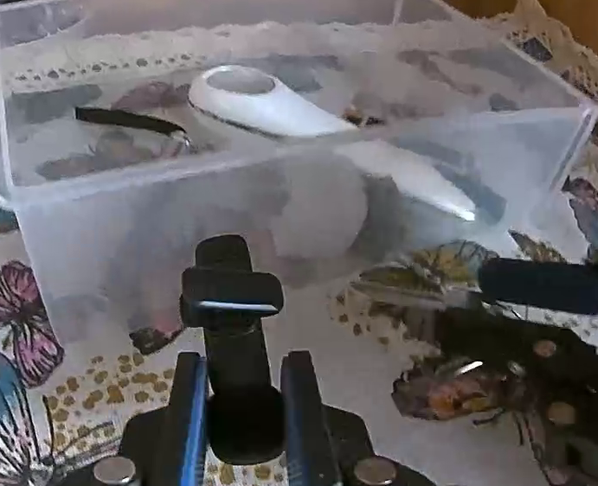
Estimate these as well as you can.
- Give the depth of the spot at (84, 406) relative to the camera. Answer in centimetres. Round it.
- 15 cm.
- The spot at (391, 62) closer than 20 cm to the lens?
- No.
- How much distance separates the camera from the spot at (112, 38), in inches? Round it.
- 11 in.
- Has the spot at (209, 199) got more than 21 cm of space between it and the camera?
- No.
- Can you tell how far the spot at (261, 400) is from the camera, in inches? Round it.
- 5 in.
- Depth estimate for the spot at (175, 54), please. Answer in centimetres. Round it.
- 33 cm.
